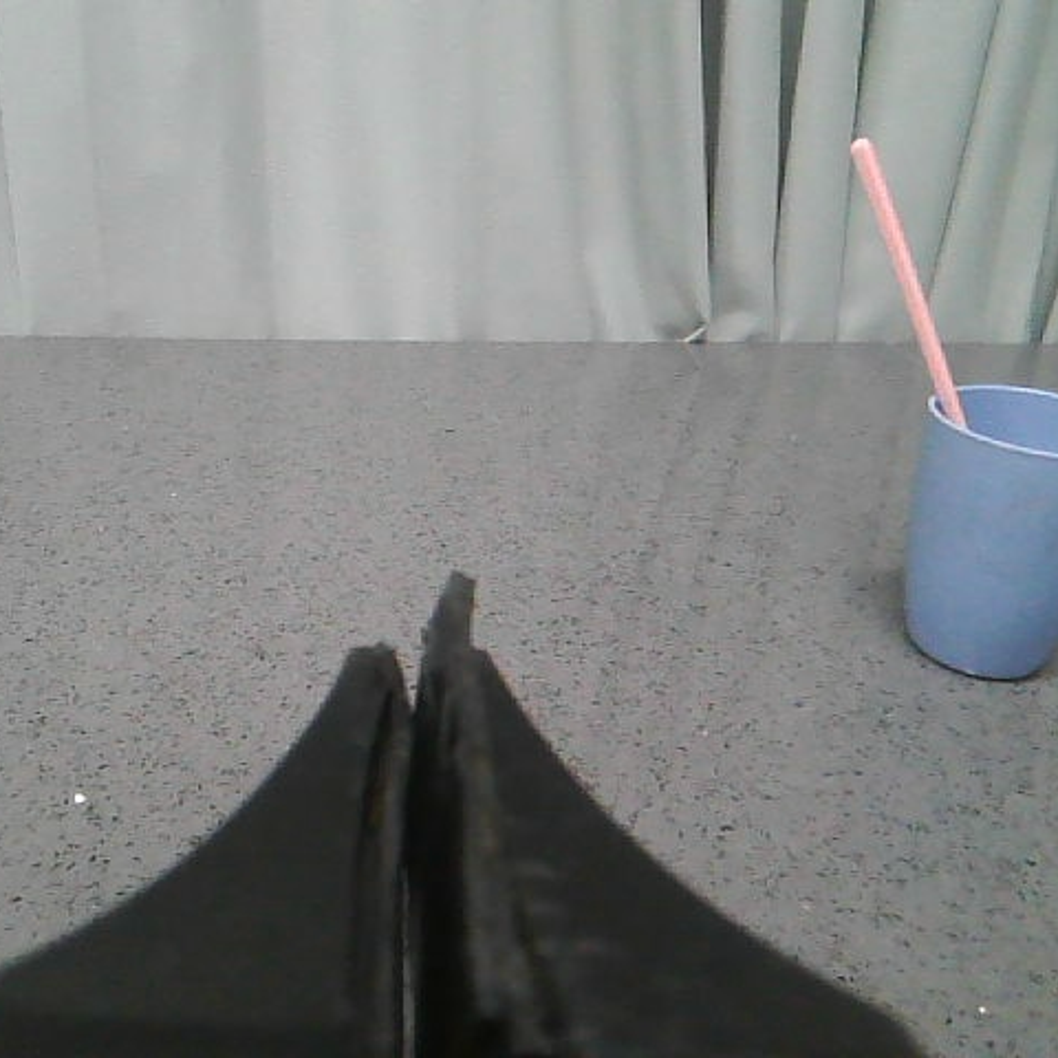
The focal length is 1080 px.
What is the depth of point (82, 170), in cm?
76.4
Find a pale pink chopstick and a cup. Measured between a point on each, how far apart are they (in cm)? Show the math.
Pale pink chopstick: at (865, 159), depth ~ 42.9 cm
Cup: at (1023, 494), depth ~ 40.3 cm
Gap across the image ~ 14.0 cm
Depth gap = 42.9 - 40.3 = 2.6 cm
Total distance = sqrt(gap across the image**2 + depth gap**2) = sqrt(14.0**2 + 2.6**2) = 14.2 cm
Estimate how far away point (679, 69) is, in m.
0.76
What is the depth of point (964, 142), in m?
0.82
